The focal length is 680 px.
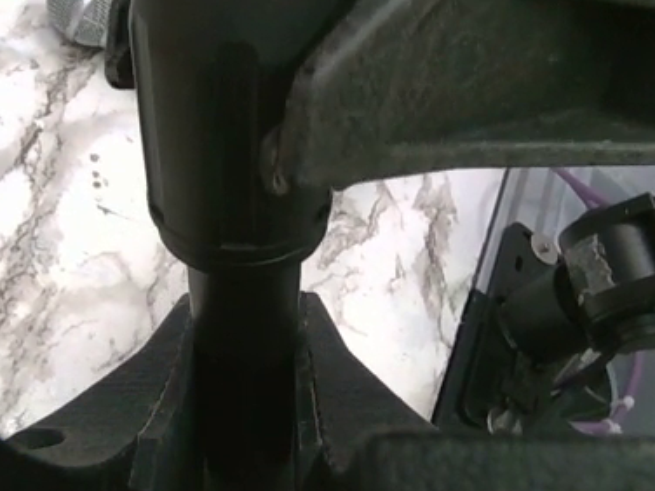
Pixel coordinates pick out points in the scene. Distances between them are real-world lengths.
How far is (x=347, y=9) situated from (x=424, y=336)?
42.7cm

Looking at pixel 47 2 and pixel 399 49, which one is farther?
pixel 47 2

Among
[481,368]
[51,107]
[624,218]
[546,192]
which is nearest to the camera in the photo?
[51,107]

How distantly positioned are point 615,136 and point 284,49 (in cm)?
6.6

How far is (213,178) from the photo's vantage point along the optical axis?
3.16 inches

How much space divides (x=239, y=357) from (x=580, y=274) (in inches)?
15.02

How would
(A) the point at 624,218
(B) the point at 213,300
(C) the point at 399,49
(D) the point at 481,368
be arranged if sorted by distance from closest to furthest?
(C) the point at 399,49, (B) the point at 213,300, (A) the point at 624,218, (D) the point at 481,368

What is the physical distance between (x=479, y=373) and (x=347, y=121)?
17.26 inches

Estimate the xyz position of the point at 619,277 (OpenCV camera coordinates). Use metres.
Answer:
(0.176, 0.019, 0.425)

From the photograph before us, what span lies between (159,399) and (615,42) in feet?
0.287

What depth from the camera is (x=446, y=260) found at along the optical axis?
0.537m

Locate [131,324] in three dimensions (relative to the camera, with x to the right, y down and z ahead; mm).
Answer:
(-109, 44, 374)

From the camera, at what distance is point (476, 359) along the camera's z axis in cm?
49.4

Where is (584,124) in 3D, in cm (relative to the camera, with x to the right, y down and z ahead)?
(4.1, -1.9, 11.0)

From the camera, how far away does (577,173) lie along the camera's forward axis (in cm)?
69.2

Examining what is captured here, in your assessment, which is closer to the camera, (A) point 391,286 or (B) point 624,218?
(B) point 624,218

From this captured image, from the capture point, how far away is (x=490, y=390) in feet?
1.600

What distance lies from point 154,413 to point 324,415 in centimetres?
2.1

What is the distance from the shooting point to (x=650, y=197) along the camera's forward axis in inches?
16.75

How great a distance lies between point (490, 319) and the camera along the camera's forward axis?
0.519 m

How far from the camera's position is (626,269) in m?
0.423

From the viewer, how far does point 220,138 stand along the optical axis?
76mm

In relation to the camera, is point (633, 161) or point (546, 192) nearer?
point (633, 161)
